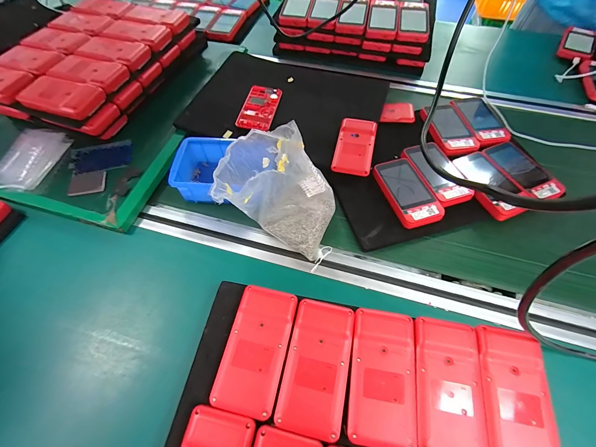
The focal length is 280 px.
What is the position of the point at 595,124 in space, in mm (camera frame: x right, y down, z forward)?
(607, -202, 568)

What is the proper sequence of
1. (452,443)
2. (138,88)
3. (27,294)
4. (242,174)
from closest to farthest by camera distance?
(452,443) < (242,174) < (27,294) < (138,88)

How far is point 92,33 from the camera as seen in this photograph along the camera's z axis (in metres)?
0.52

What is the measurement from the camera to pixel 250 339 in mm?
291

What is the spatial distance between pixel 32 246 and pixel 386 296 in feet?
1.70

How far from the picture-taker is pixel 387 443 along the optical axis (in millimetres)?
251

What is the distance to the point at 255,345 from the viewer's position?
28.8cm

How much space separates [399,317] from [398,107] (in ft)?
1.38

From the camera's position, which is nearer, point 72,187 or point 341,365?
point 341,365

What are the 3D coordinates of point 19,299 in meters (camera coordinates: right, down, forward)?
(-0.430, 0.118, 0.430)

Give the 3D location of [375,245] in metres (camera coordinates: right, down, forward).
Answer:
(0.111, 0.032, 0.399)

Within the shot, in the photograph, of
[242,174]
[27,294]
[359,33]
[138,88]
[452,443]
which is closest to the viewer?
[452,443]

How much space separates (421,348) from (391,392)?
0.181 feet

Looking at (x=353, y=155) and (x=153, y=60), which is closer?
(x=353, y=155)

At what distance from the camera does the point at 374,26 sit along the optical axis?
23.42 inches

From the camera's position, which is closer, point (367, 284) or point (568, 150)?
point (367, 284)

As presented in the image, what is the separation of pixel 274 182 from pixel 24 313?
1.494 ft

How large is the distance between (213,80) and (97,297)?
0.48 metres

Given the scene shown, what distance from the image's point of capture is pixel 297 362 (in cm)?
28.0

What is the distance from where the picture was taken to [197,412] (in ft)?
0.86

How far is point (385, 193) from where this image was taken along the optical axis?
1.412 feet

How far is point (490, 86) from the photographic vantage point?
89.8 centimetres

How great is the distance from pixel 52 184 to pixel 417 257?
585 mm
